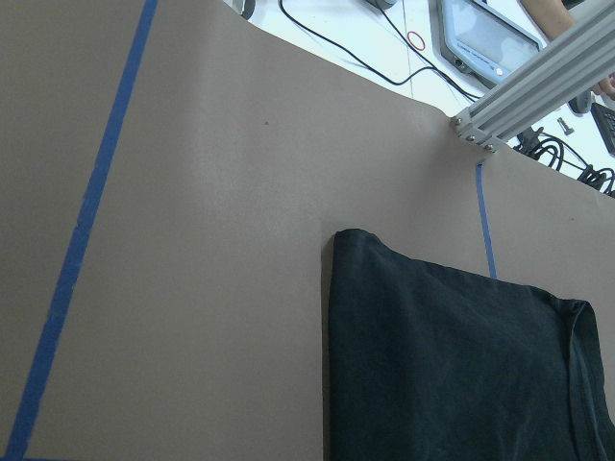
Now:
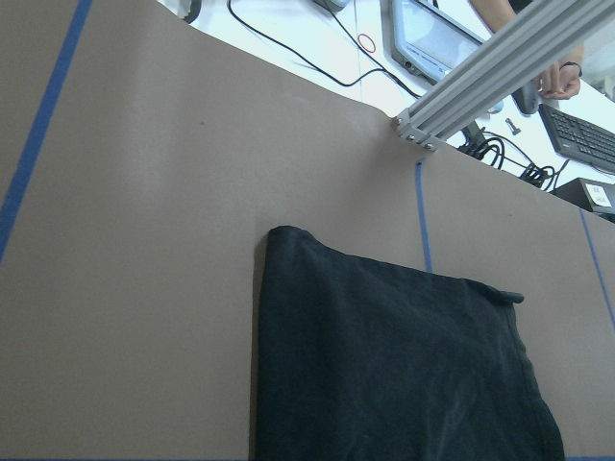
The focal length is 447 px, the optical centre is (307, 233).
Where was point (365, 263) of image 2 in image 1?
[431, 268]
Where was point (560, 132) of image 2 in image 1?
[612, 131]
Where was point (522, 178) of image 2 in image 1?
[580, 180]
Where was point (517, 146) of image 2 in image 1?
[570, 147]
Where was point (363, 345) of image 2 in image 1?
[433, 354]
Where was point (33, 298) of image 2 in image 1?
[111, 300]
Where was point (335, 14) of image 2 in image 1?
[385, 12]
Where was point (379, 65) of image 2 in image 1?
[429, 63]
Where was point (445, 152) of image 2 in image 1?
[505, 153]
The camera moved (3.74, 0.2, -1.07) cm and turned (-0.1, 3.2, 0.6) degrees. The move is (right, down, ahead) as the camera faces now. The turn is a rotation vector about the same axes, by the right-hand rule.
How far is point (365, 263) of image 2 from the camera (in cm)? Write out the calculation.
In image 1: (431, 268)
Lens distortion: small
Corrected for the turn = (431, 268) rotated by (0.1, -3.2, -0.6) degrees = (405, 266)
Shift in x = 405 - 365 = 40 px
Pixels from centre = 405 - 307 = 98 px
Depth = (focal length · move right - pixels from centre · move ahead) / shift = (447 · 3.74 - 98 · (-1.07)) / 40 = (1671.78 - (-104.86)) / 40 = 1776.64 / 40 = 44.4 cm
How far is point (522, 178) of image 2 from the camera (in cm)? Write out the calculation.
In image 1: (580, 180)
Lens distortion: small
Corrected for the turn = (580, 180) rotated by (0.1, -3.2, -0.6) degrees = (546, 178)
Shift in x = 546 - 522 = 24 px
Pixels from centre = 546 - 307 = 239 px
Depth = (focal length · move right - pixels from centre · move ahead) / shift = (447 · 3.74 - 239 · (-1.07)) / 24 = (1671.78 - (-255.73)) / 24 = 1927.51 / 24 = 80.3 cm
